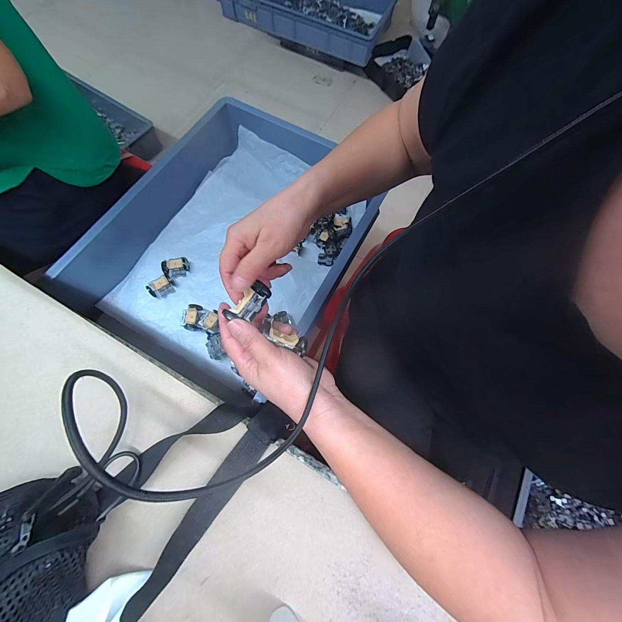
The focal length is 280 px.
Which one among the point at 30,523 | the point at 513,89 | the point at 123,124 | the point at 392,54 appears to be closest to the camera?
the point at 513,89

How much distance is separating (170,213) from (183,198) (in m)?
0.04

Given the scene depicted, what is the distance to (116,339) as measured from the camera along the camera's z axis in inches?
11.39

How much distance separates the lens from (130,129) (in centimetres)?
137.0

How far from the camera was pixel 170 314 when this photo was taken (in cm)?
56.5

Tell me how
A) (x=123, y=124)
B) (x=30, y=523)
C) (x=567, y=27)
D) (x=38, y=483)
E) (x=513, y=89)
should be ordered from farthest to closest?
(x=123, y=124) → (x=38, y=483) → (x=30, y=523) → (x=513, y=89) → (x=567, y=27)

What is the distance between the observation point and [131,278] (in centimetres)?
58.5

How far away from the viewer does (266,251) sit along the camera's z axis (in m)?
0.26

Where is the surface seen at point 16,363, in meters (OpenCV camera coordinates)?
(-0.286, 0.051, 0.274)

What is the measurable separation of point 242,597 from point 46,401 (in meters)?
0.24

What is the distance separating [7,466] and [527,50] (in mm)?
476

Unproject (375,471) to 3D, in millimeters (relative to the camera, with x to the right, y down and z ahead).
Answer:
(51, 127, 224)

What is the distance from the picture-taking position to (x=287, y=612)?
0.723ft

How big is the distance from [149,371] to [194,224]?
0.45m

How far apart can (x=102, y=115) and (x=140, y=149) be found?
39.5cm

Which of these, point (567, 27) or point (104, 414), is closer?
point (567, 27)

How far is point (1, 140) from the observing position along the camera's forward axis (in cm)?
40.5

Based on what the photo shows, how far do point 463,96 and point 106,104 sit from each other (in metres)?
1.80

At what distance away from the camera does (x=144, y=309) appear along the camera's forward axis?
0.57 m

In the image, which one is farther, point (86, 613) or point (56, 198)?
point (56, 198)

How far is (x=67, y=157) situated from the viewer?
0.46 meters

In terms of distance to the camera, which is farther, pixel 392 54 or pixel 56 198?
pixel 392 54

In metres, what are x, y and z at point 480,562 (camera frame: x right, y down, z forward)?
(0.114, 0.169, 0.189)
